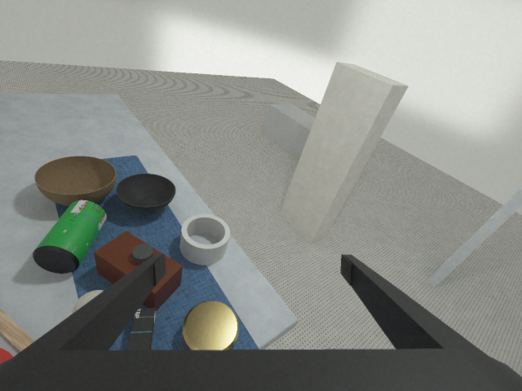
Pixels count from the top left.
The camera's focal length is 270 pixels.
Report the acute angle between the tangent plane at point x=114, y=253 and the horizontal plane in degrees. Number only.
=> 0
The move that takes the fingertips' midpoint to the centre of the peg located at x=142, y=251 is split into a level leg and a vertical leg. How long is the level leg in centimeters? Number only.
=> 23.4
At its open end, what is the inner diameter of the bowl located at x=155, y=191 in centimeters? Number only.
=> 11.6
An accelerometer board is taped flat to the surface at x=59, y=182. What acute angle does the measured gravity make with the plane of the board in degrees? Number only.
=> 44
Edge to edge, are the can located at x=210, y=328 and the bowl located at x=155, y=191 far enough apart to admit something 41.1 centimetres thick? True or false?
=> False
